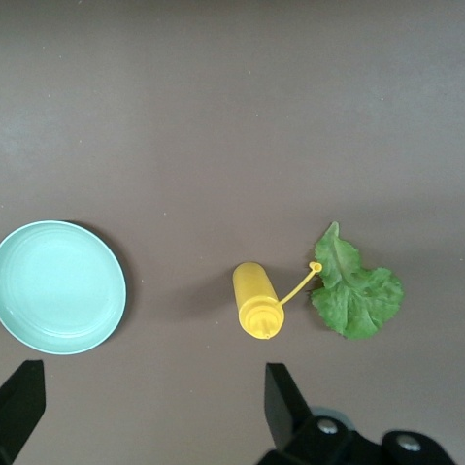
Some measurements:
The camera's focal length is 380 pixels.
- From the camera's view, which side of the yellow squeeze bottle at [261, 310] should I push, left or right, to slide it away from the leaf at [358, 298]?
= right
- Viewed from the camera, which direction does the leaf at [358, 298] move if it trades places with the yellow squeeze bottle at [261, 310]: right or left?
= left
